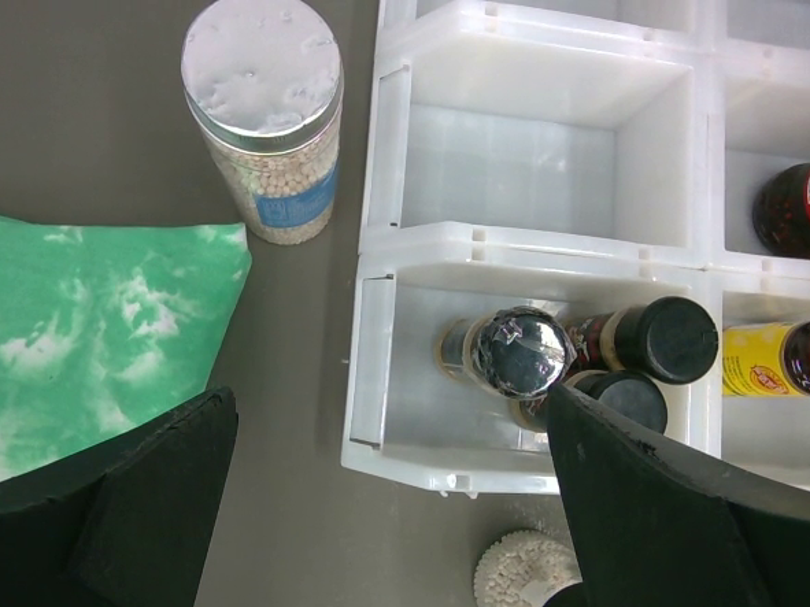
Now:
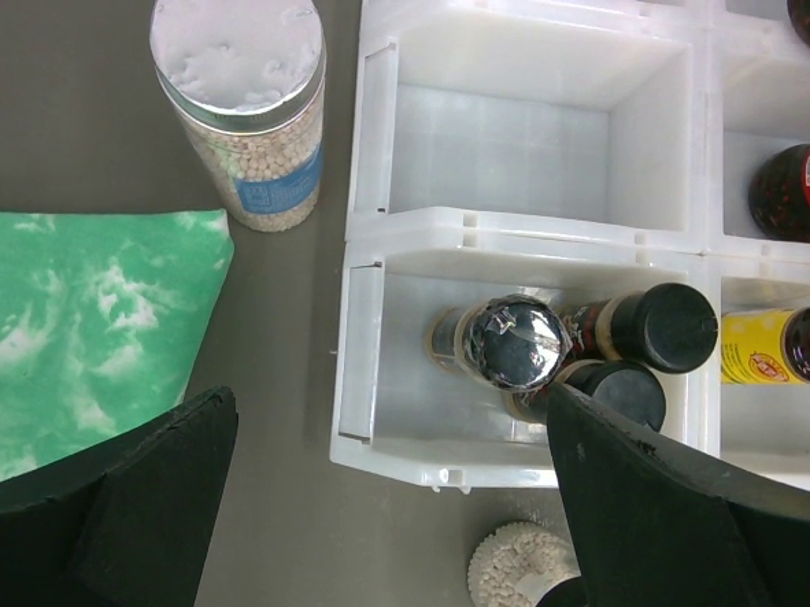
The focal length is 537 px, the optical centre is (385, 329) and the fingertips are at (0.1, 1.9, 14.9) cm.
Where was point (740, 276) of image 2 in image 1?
[742, 290]
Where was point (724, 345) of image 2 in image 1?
[725, 358]
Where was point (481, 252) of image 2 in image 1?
[490, 266]
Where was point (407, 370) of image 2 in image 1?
[417, 379]
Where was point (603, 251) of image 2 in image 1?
[608, 265]
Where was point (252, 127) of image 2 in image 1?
[273, 147]
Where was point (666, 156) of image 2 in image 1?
[670, 175]
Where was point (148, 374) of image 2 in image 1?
[168, 380]
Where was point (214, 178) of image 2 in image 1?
[234, 194]
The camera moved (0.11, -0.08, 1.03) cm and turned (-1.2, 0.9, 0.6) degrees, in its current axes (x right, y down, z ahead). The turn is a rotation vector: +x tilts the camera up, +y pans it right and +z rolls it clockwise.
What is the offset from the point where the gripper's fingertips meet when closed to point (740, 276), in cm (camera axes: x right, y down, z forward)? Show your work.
In image 1: (742, 290)
Lens distortion: small, but the shift is too small to rely on once the turn is undone
Estimated depth ≈ 27.4 cm
Right of the camera ≈ 18.4 cm
Down from the camera ≈ -2.8 cm
Offset = (right, down, depth) − fingertips = (18.4, -2.8, 27.4) − (0.1, 1.9, 14.9) = (18.3, -4.7, 12.5) cm
Between the fingers? no
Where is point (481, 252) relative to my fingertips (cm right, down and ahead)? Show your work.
In image 1: (490, 266)
Lens distortion: small
Corrected for the turn = (490, 266) rotated by (1.2, -0.9, -0.6) degrees = (481, 254)
Parallax in y = 254 − 252 = 2 px, too small to triangulate
Estimated depth ≈ 25.7 cm
Right of the camera = (x − centre x) × depth ÷ focal length = (481 − 385) × 25.7 ÷ 537 = 4.6 cm
Down from the camera = (y − centre y) × depth ÷ focal length = (252 − 329) × 25.7 ÷ 537 = -3.7 cm
Offset = (right, down, depth) − fingertips = (4.6, -3.7, 25.7) − (0.1, 1.9, 14.9) = (4.5, -5.6, 10.8) cm
Between the fingers? no
